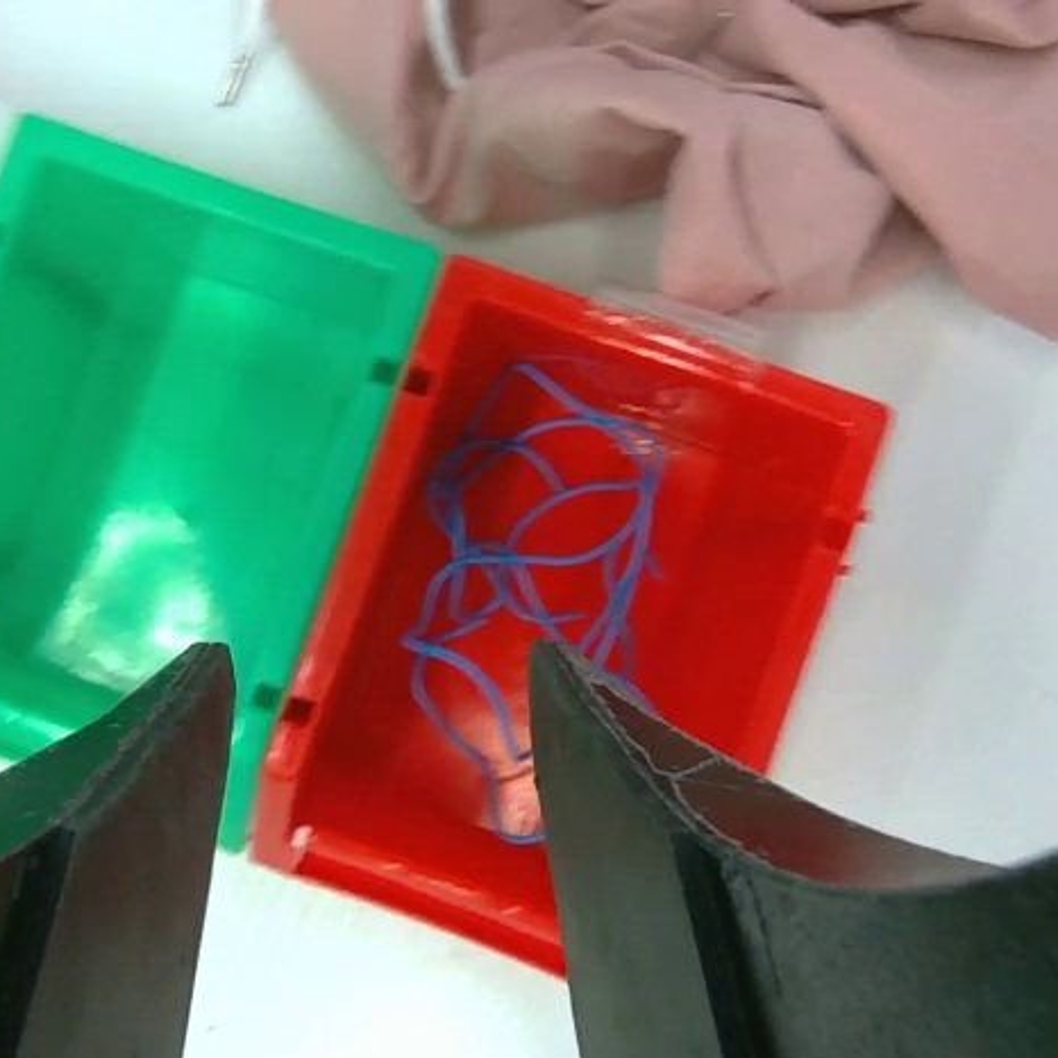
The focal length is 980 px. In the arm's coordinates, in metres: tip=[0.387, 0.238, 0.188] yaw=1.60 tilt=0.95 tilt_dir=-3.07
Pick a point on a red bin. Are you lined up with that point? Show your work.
Red bin: pixel (768, 546)
Going straight down, the gripper lands at: (408, 633)
Offset right in the image ≈ 0.099 m
Offset up in the image ≈ 0.025 m
Image right, in the arm's axes = (cos(yaw), sin(yaw)) = (cos(1.60), sin(1.60)) = (-0.029, 1.000)
Image up, in the arm's axes = (-sin(yaw), cos(yaw)) = (-1.000, -0.029)
Move = offset right × image right + offset up × image up = 0.099 × (-0.029, 1.000) + 0.025 × (-1.000, -0.029) = (-0.028, 0.098) m
Target = tip + move = (0.387, 0.238) + (-0.028, 0.098) = (0.359, 0.336) m
Length of the move = √((-0.028)² + 0.098²) = 0.102 m
Lined up (within 0.02 m)? 0.102 ≥ 0.02, so no
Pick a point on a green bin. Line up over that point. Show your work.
Green bin: pixel (110, 455)
Going straight down, the gripper lands at: (408, 633)
Offset right in the image ≈ -0.101 m
Offset up in the image ≈ 0.060 m
Image right, in the arm's axes = (cos(yaw), sin(yaw)) = (cos(1.60), sin(1.60)) = (-0.029, 1.000)
Image up, in the arm's axes = (-sin(yaw), cos(yaw)) = (-1.000, -0.029)
Move = offset right × image right + offset up × image up = -0.101 × (-0.029, 1.000) + 0.060 × (-1.000, -0.029) = (-0.057, -0.103) m
Target = tip + move = (0.387, 0.238) + (-0.057, -0.103) = (0.330, 0.135) m
Length of the move = √((-0.057)² + (-0.103)²) = 0.118 m
Lined up to begin with (within 0.02 m)? 0.118 ≥ 0.02, so no
